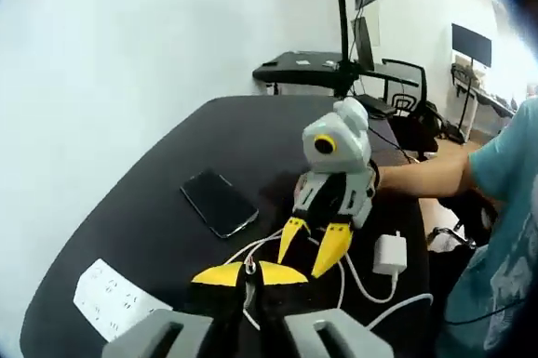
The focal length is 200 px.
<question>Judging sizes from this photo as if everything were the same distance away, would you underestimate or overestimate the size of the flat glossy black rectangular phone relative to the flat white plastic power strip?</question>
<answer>Underestimate</answer>
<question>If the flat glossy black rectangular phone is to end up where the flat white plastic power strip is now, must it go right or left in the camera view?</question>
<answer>Left</answer>
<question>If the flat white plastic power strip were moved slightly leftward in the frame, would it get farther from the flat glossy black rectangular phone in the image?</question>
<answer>Yes</answer>
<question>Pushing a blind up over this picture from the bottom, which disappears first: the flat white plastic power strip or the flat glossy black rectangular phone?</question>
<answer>The flat white plastic power strip</answer>
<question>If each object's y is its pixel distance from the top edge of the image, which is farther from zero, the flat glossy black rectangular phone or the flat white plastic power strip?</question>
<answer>The flat white plastic power strip</answer>
